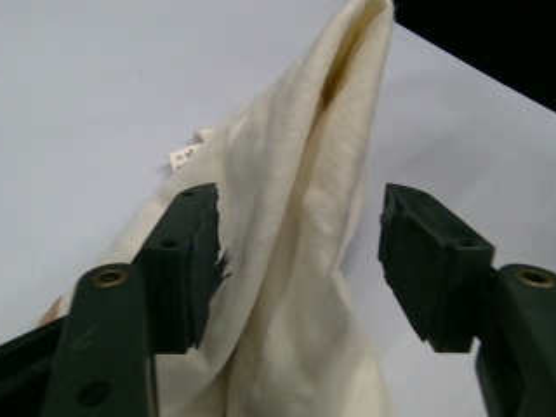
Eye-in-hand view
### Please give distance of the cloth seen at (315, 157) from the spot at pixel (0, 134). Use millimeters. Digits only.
176

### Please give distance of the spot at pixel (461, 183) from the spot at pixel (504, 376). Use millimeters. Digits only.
220

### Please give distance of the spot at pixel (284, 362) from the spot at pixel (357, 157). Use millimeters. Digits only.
57

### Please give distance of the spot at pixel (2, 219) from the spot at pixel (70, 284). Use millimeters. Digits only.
44

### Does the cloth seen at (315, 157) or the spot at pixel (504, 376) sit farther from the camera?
cloth seen at (315, 157)

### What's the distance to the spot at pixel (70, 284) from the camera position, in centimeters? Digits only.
15

